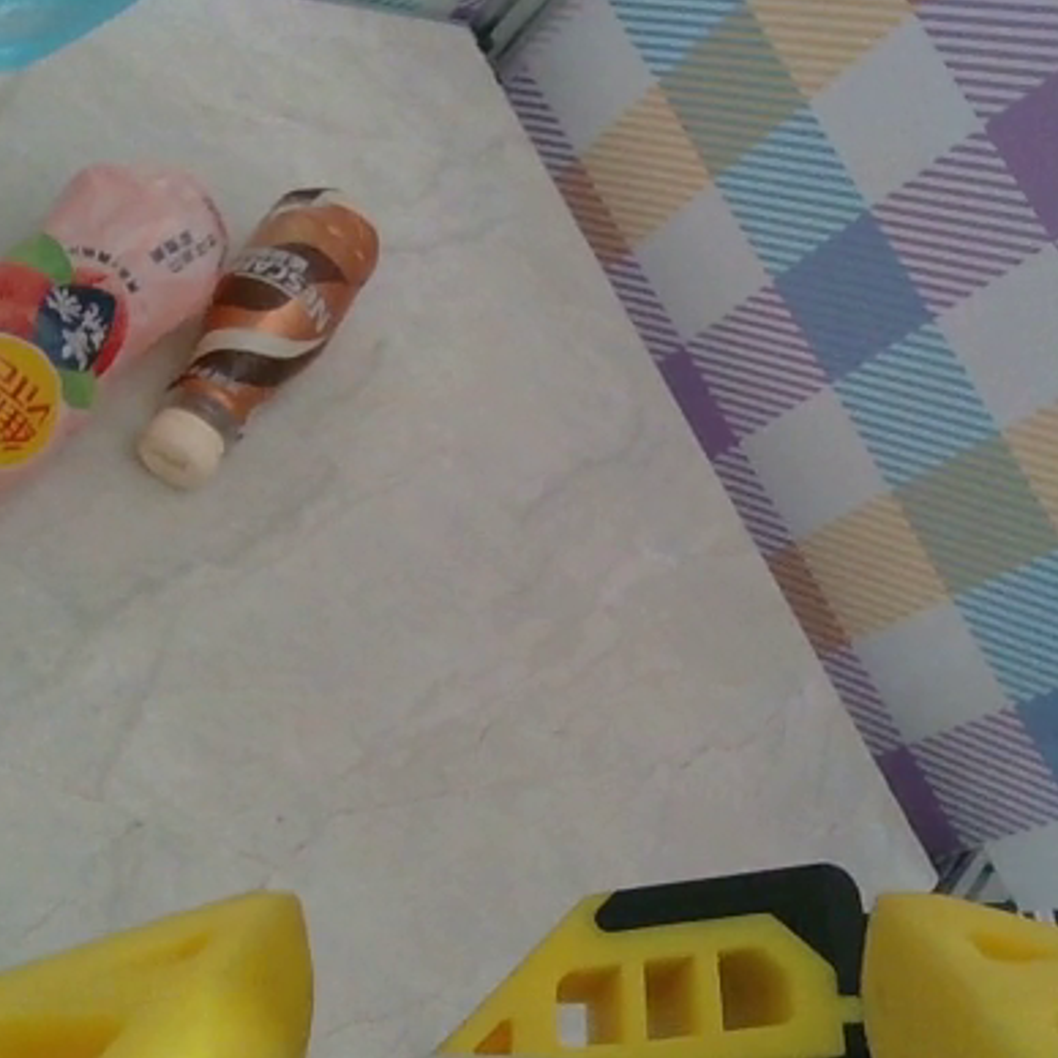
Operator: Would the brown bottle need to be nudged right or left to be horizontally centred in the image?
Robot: Right.
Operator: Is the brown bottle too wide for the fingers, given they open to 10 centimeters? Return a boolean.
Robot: False
